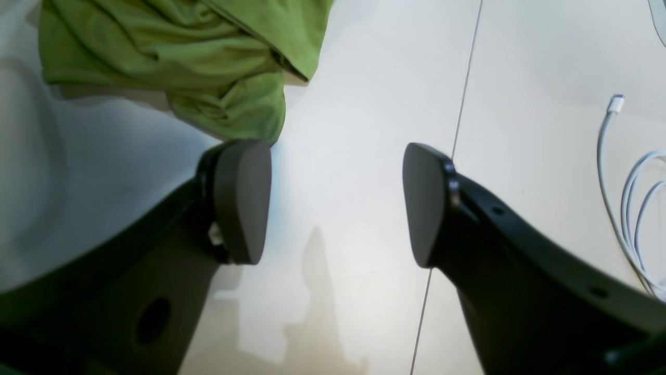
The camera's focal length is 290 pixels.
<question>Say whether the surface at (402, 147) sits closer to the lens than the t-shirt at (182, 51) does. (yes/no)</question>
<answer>No</answer>
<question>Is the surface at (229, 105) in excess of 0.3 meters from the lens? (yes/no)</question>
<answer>No</answer>
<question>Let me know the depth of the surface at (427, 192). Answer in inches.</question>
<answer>The depth is 3.6 inches.</answer>
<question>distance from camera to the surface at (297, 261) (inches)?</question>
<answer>Around 8.1 inches.</answer>
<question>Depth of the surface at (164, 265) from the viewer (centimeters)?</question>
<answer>Roughly 6.7 centimeters.</answer>
